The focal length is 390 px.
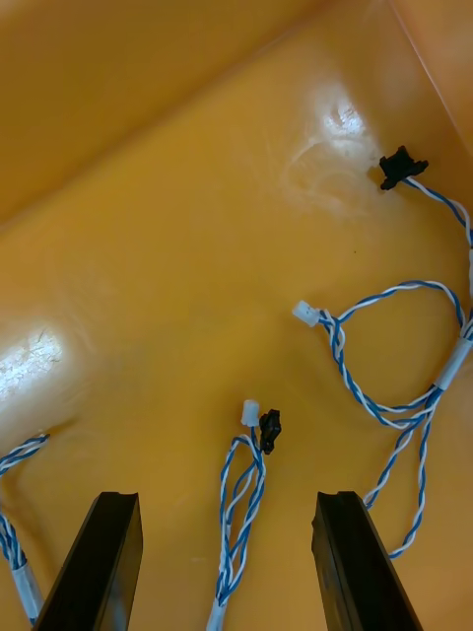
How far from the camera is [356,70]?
130 mm

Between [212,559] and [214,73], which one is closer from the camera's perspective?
[214,73]

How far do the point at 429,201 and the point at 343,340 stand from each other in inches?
2.26

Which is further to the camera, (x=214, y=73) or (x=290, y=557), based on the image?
(x=290, y=557)

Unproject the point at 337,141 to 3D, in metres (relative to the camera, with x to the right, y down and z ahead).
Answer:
(0.038, -0.060, 0.133)

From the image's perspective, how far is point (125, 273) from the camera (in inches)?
5.38

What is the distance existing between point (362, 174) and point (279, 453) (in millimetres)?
105

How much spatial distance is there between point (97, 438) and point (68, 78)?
0.116 metres

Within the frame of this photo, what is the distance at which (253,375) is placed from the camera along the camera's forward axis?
5.57 inches

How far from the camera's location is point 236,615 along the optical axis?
154 millimetres

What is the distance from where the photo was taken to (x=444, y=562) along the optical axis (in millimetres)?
153

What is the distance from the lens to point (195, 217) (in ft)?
0.443

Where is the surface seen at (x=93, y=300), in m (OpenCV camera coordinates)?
(-0.048, -0.005, 0.138)

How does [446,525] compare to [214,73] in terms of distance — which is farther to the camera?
[446,525]

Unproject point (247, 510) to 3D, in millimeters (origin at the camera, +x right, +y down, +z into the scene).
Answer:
(8, 74, 147)

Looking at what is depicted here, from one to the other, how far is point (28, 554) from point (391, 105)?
0.212m

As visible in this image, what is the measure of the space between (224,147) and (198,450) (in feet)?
0.357

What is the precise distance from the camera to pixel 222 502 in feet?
0.480

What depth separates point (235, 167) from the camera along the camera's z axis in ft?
0.437

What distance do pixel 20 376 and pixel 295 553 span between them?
0.125m

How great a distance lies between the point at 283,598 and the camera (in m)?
0.153
